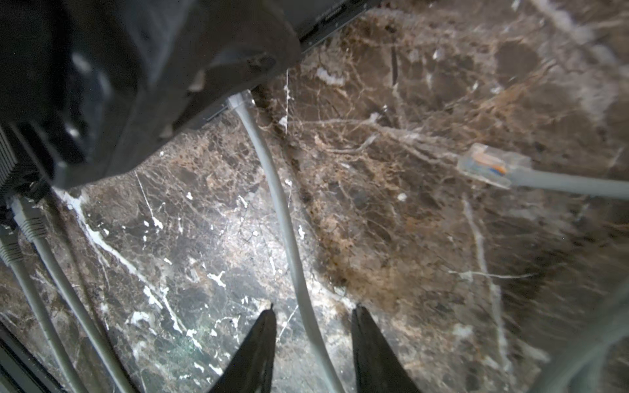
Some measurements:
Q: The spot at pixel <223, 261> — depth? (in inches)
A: Seen from the camera, the spot at pixel <223, 261> lies at a depth of 5.6 inches.
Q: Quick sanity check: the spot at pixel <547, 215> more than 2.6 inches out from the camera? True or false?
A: true
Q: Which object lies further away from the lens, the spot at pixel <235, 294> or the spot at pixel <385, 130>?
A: Seen from the camera, of the spot at pixel <235, 294> and the spot at pixel <385, 130> the further one is the spot at pixel <235, 294>.
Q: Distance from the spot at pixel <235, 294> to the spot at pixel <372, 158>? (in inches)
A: The 3D distance between the spot at pixel <372, 158> and the spot at pixel <235, 294> comes to 4.5 inches.
